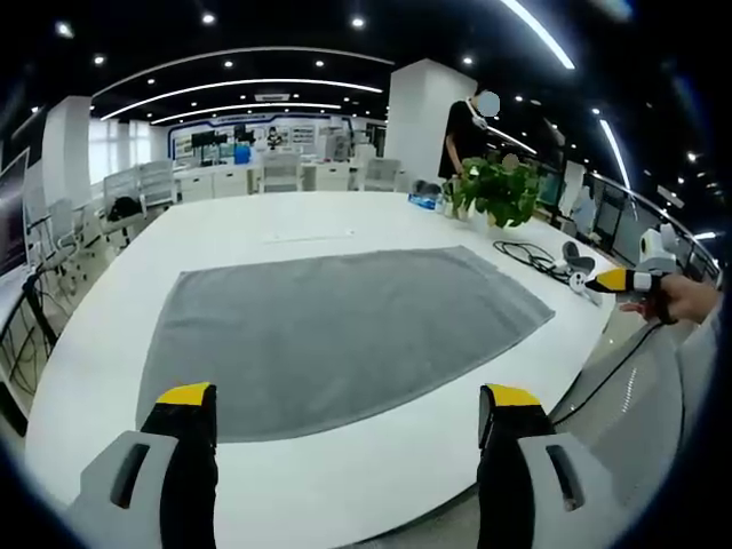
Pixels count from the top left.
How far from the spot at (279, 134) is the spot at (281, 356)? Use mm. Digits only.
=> 6469
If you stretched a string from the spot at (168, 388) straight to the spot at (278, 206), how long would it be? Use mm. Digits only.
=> 770
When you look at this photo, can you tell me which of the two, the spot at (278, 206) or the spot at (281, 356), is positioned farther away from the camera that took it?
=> spot at (278, 206)
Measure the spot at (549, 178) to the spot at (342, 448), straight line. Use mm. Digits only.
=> 2061
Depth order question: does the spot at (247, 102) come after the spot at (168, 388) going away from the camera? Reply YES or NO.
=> YES.
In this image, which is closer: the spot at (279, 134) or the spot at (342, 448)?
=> spot at (342, 448)
